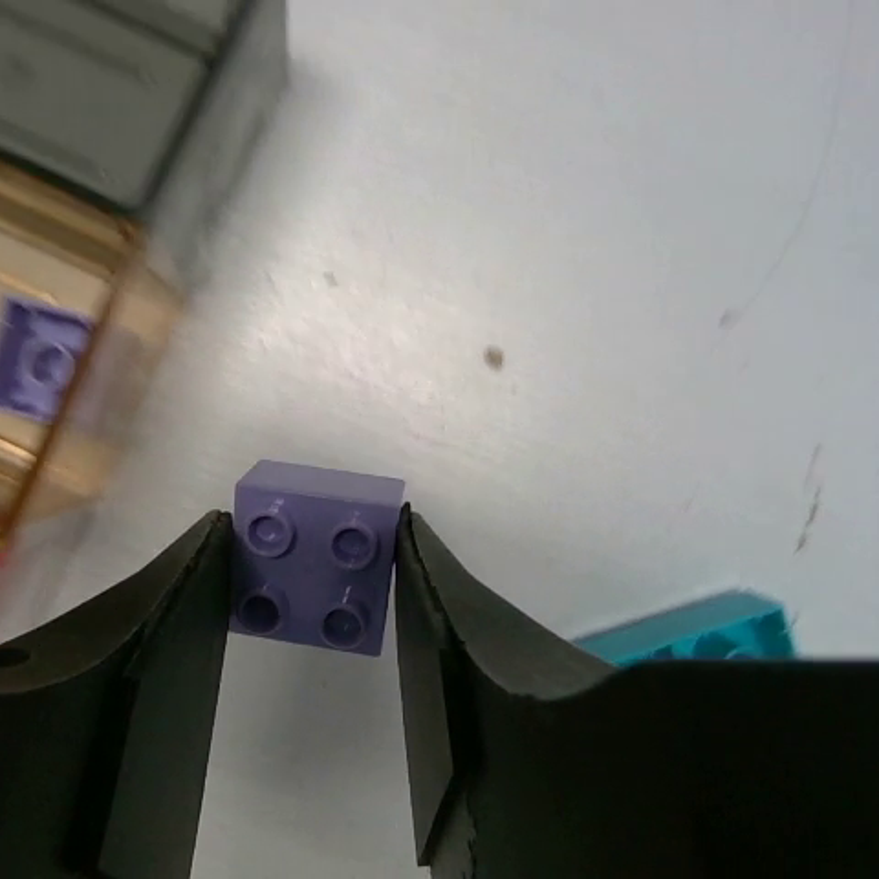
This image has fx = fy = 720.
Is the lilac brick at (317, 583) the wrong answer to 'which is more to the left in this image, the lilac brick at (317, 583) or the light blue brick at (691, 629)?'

no

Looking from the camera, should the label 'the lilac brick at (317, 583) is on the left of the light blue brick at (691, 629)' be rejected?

no

